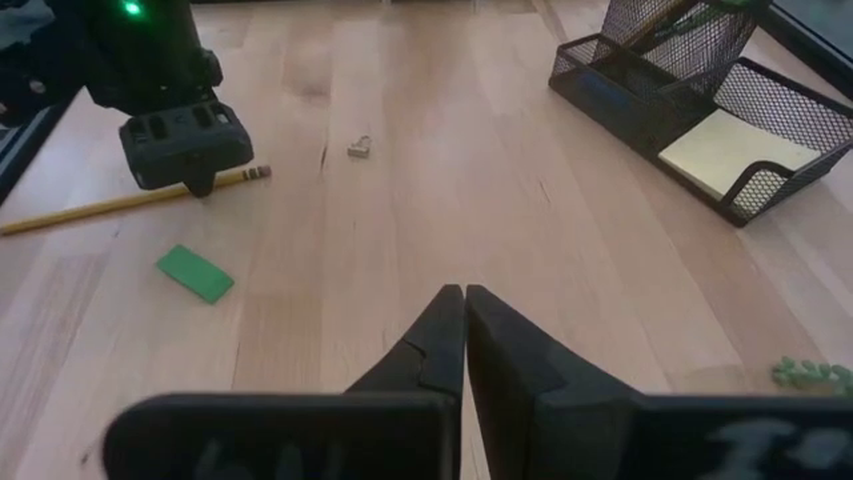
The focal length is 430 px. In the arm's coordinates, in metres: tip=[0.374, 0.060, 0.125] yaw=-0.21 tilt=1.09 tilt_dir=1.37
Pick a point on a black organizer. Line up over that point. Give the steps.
Black organizer: at (647, 79)
Going straight down, the gripper lands at: (451, 457)
Error right in the picture ~ 0.183 m
Error up in the picture ~ 0.295 m
Picture right, in the arm's axes = (cos(yaw), sin(yaw)) = (cos(-0.21), sin(-0.21)) = (0.978, -0.208)
Picture up, in the arm's axes = (-sin(yaw), cos(yaw)) = (0.208, 0.978)
Move = error right * picture right + error up * picture up = 0.183 * (0.978, -0.208) + 0.295 * (0.208, 0.978) = (0.240, 0.250) m
Target = tip + move = (0.374, 0.060) + (0.240, 0.250) = (0.614, 0.310) m
Distance to move = sqrt(0.240**2 + 0.250**2) = 0.347 m
Already lined up (within 0.02 m)? 0.347 >= 0.02, so no
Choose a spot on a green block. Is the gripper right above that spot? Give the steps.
Green block: at (193, 272)
Going straight down, the gripper lands at: (451, 457)
Error right in the picture ~ -0.157 m
Error up in the picture ~ 0.104 m
Picture right, in the arm's axes = (cos(yaw), sin(yaw)) = (cos(-0.21), sin(-0.21)) = (0.978, -0.208)
Picture up, in the arm's axes = (-sin(yaw), cos(yaw)) = (0.208, 0.978)
Move = error right * picture right + error up * picture up = -0.157 * (0.978, -0.208) + 0.104 * (0.208, 0.978) = (-0.132, 0.134) m
Target = tip + move = (0.374, 0.060) + (-0.132, 0.134) = (0.242, 0.194) m
Distance to move = sqrt((-0.132)**2 + 0.134**2) = 0.188 m
Lined up (within 0.02 m)? 0.188 >= 0.02, so no
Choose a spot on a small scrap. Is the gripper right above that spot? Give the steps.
Small scrap: at (360, 148)
Going straight down, the gripper lands at: (451, 457)
Error right in the picture ~ -0.064 m
Error up in the picture ~ 0.222 m
Picture right, in the arm's axes = (cos(yaw), sin(yaw)) = (cos(-0.21), sin(-0.21)) = (0.978, -0.208)
Picture up, in the arm's axes = (-sin(yaw), cos(yaw)) = (0.208, 0.978)
Move = error right * picture right + error up * picture up = -0.064 * (0.978, -0.208) + 0.222 * (0.208, 0.978) = (-0.016, 0.230) m
Target = tip + move = (0.374, 0.060) + (-0.016, 0.230) = (0.358, 0.290) m
Distance to move = sqrt((-0.016)**2 + 0.230**2) = 0.231 m
Lined up (within 0.02 m)? 0.231 >= 0.02, so no
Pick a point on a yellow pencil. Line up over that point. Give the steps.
Yellow pencil: at (256, 172)
Going straight down, the gripper lands at: (451, 457)
Error right in the picture ~ -0.141 m
Error up in the picture ~ 0.198 m
Picture right, in the arm's axes = (cos(yaw), sin(yaw)) = (cos(-0.21), sin(-0.21)) = (0.978, -0.208)
Picture up, in the arm's axes = (-sin(yaw), cos(yaw)) = (0.208, 0.978)
Move = error right * picture right + error up * picture up = -0.141 * (0.978, -0.208) + 0.198 * (0.208, 0.978) = (-0.097, 0.223) m
Target = tip + move = (0.374, 0.060) + (-0.097, 0.223) = (0.277, 0.283) m
Distance to move = sqrt((-0.097)**2 + 0.223**2) = 0.243 m
Already lined up (within 0.02 m)? 0.243 >= 0.02, so no
